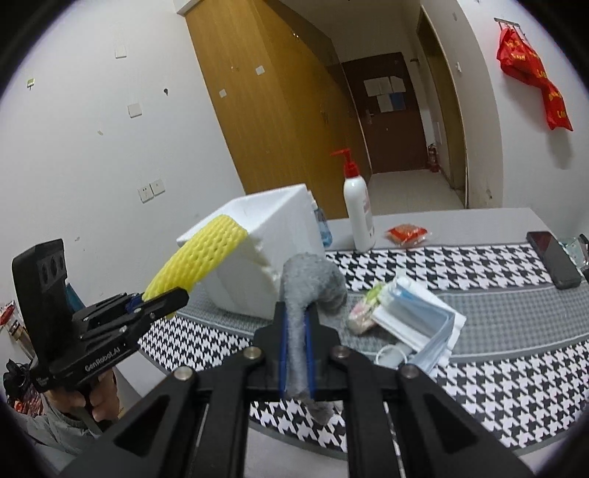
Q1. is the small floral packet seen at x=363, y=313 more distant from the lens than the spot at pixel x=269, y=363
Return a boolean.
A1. True

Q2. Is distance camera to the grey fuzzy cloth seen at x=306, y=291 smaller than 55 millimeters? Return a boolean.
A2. False

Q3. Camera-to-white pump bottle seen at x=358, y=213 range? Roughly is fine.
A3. 395 millimeters.

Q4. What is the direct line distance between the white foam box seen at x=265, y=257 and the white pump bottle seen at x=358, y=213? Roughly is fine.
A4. 206 millimeters.

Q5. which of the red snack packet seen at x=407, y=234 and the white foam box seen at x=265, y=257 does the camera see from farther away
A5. The red snack packet.

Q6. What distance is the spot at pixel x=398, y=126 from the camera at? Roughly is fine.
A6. 2936 millimeters.

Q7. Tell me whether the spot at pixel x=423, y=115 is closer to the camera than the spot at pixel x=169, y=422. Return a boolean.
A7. False

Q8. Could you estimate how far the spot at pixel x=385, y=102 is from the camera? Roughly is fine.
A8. 2791 millimeters.

